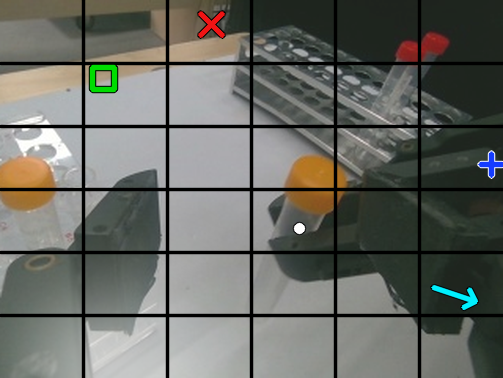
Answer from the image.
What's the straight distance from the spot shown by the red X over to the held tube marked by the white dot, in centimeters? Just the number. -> 188.6
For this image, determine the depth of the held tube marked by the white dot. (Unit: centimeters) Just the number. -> 13.6
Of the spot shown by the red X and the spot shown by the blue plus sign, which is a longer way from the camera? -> spot shown by the red X
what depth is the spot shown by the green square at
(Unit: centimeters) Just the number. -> 44.9
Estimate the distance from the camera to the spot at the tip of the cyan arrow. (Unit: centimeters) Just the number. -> 7.1
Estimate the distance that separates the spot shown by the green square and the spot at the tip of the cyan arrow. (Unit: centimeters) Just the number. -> 48.3
